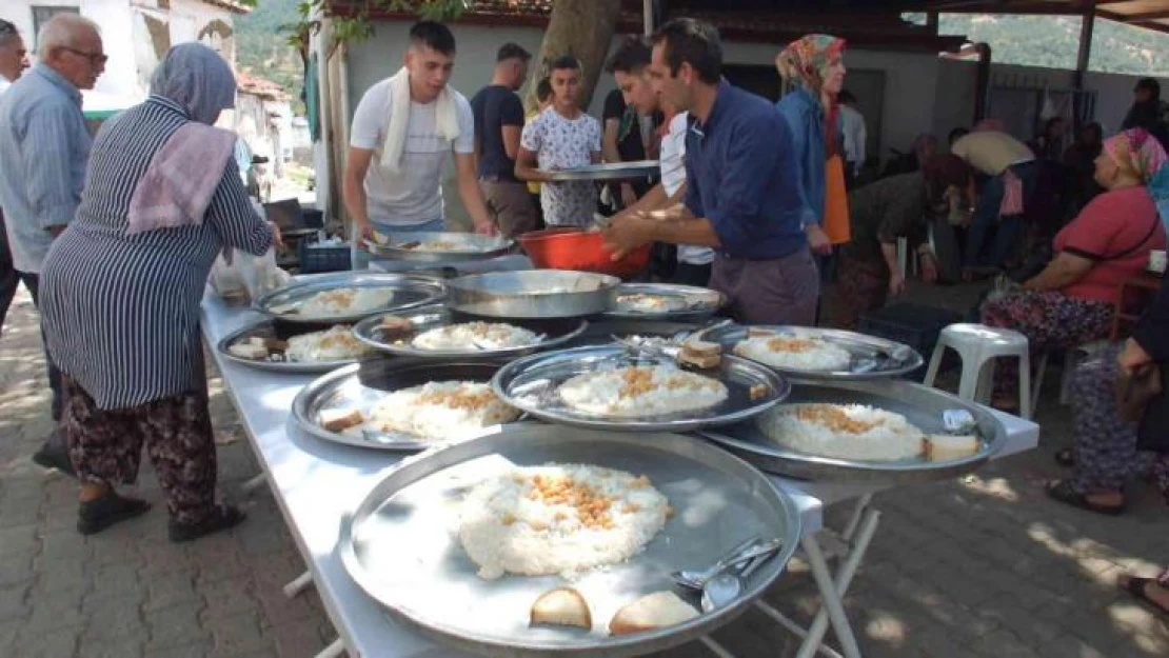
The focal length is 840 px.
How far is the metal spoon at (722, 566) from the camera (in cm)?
125.9
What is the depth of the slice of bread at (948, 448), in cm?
157.6
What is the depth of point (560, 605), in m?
1.139
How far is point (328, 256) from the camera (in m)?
3.875
